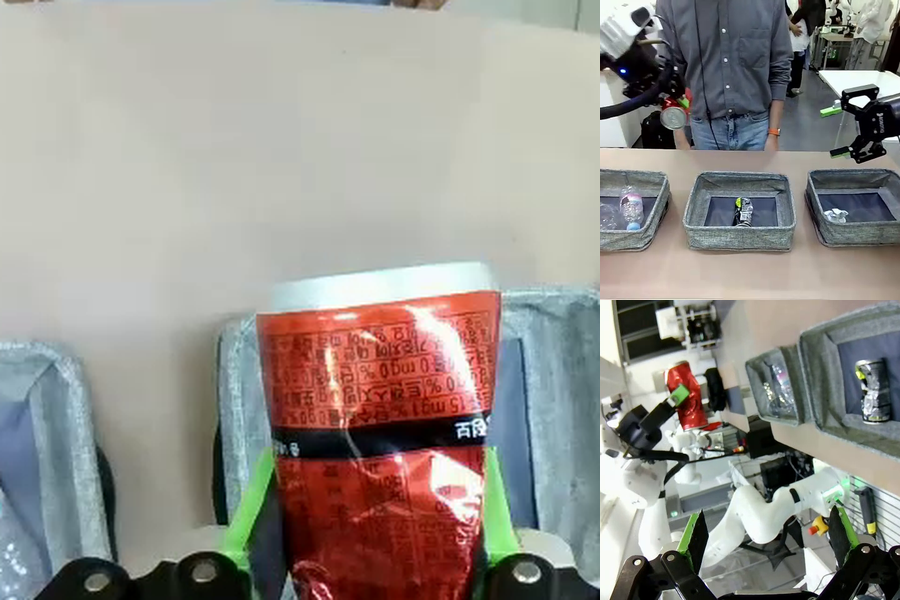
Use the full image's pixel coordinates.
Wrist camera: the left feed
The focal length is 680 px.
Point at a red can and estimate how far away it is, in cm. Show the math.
Pixel: (382, 501)
Edge pixels: (284, 522), (484, 498)
Size in pixels = sqrt((484 - 284)**2 + (522 - 498)**2) = 201 px
Physical size ~ 3.8 cm
Depth = focal length * physical size / size in pixels = 680 * 3.8 / 201 = 12.9 cm
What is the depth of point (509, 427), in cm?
52.4
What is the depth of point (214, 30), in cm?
48.0
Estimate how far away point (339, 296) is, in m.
0.121
